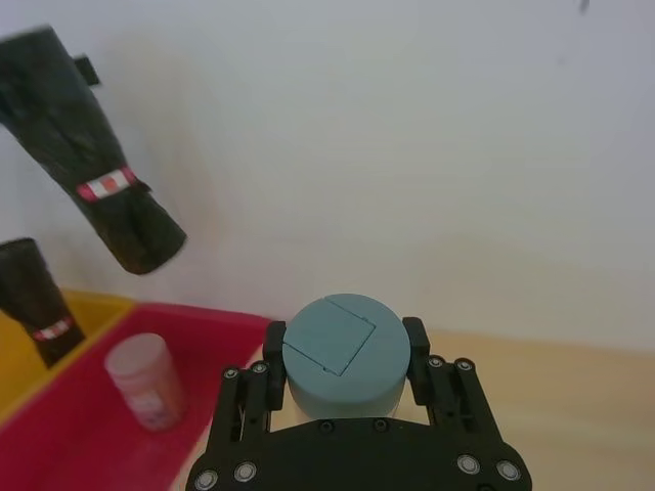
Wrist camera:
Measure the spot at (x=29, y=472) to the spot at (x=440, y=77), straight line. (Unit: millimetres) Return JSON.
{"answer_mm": 441}
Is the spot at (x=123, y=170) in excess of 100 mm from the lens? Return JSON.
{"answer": true}
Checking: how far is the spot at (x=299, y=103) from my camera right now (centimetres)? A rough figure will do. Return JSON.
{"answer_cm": 29}
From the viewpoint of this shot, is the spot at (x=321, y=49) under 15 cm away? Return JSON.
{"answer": false}
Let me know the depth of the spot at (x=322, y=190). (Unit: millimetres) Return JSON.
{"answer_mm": 314}
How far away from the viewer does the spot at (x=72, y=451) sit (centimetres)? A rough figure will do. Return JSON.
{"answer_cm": 36}
